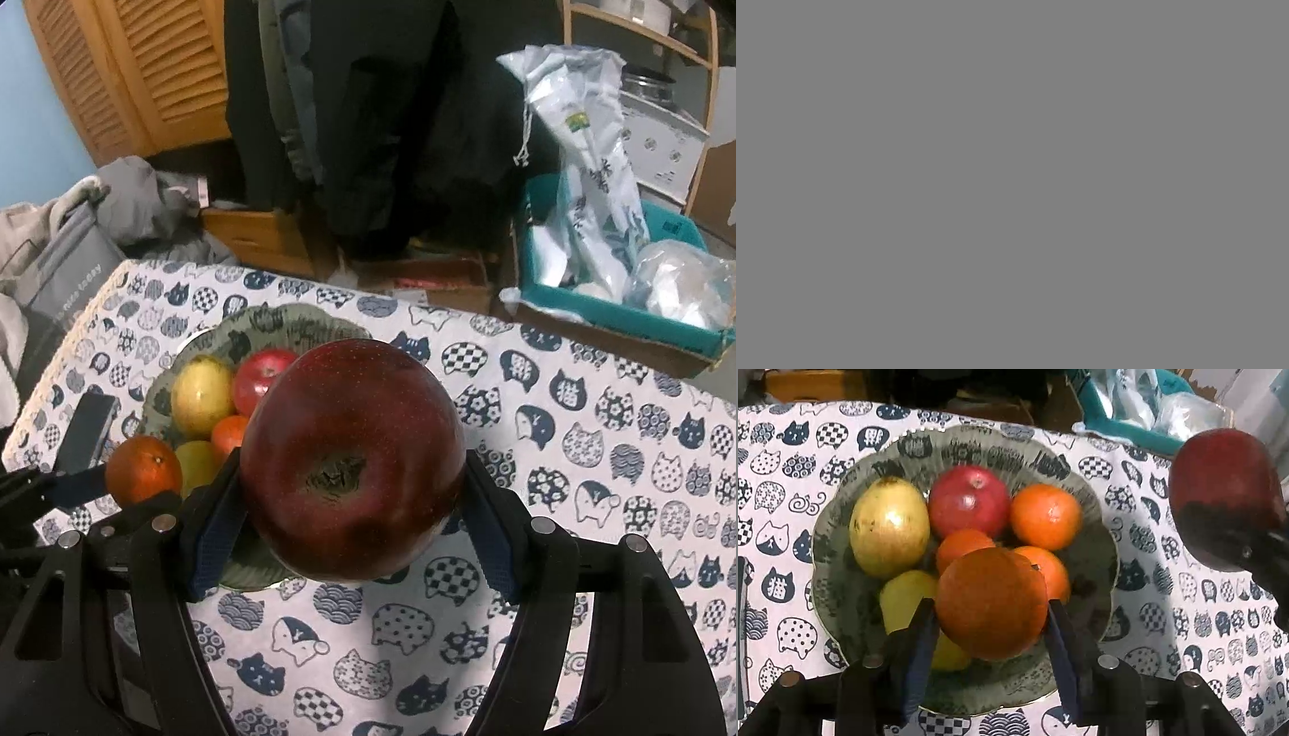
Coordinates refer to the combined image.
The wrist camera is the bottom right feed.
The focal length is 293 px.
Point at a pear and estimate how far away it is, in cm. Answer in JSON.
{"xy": [890, 524], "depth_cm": 20.1}
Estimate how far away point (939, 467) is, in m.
0.297
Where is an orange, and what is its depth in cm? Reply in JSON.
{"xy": [991, 602], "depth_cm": 9.8}
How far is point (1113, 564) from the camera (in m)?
0.223
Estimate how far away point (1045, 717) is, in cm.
20.1
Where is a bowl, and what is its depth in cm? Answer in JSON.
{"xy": [1106, 542], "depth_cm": 23.3}
